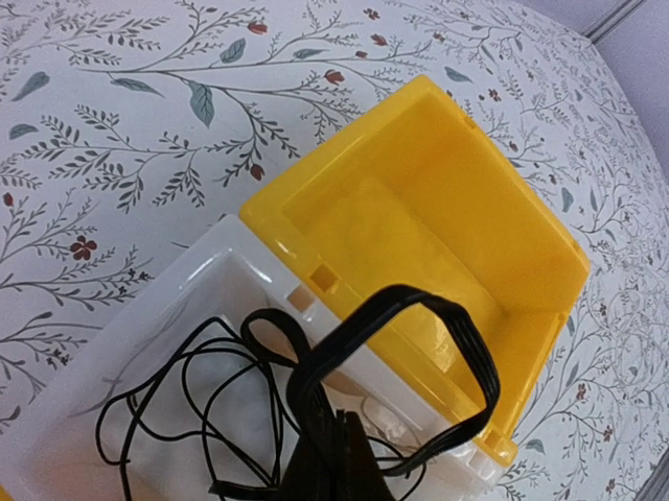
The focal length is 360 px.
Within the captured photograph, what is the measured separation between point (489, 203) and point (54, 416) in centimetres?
20.7

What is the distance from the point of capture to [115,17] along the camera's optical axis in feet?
0.664

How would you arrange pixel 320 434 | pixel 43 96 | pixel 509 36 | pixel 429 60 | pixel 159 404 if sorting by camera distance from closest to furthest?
pixel 320 434 < pixel 159 404 < pixel 43 96 < pixel 429 60 < pixel 509 36

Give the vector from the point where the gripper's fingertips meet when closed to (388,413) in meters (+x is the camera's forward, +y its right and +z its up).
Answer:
(0.021, 0.020, -0.007)

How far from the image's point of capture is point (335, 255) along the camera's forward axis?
19.8cm

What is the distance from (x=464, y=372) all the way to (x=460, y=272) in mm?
64

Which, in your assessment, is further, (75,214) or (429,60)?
(429,60)

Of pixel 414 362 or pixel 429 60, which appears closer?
pixel 414 362

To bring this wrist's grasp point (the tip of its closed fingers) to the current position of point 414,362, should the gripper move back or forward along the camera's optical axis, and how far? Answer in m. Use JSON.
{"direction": "forward", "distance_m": 0.018}

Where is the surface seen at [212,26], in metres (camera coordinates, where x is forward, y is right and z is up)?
(0.225, -0.090, 0.166)

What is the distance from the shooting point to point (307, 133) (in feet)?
0.724

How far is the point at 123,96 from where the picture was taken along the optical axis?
7.40 inches

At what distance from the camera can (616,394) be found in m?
0.252

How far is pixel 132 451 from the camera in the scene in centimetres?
13.4

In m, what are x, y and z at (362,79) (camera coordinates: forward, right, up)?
(0.252, 0.024, 0.127)

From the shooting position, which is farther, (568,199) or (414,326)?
(568,199)

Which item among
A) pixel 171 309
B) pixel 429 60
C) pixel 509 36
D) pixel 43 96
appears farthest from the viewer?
pixel 509 36

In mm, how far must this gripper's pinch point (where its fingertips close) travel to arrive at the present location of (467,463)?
58

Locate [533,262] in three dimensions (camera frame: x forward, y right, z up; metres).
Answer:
(0.181, 0.116, -0.010)

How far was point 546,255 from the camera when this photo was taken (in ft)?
0.565

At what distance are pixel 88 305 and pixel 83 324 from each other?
0.010m

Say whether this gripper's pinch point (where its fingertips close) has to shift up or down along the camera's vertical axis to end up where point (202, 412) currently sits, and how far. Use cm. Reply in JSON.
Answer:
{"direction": "down", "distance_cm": 2.9}

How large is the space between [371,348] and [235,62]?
21.1cm

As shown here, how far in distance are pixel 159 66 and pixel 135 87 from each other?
0.078 ft

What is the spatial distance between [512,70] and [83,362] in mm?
446

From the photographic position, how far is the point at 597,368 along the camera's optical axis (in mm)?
250

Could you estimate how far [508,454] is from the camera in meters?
0.111
